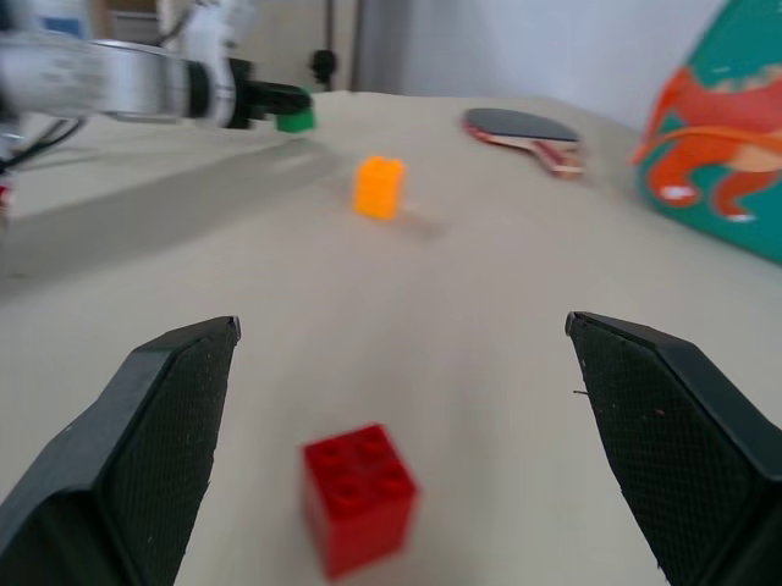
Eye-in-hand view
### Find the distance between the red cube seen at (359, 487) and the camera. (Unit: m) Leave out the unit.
0.150

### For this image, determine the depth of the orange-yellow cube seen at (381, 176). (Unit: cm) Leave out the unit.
37.4

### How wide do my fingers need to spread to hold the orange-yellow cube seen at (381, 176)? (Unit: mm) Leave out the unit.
37

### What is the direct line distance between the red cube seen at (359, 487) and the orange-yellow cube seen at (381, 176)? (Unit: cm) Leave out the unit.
27.0

